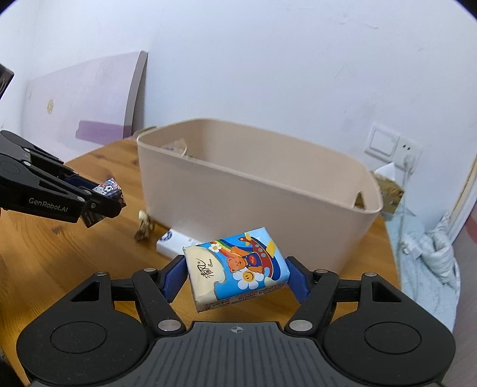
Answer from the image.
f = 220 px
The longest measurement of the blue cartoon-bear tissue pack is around 2.2 inches.
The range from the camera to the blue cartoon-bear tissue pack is 5.0 inches.
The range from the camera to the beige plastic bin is 7.5 inches.
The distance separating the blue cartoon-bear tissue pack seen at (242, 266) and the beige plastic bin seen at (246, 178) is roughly 3.5 inches.
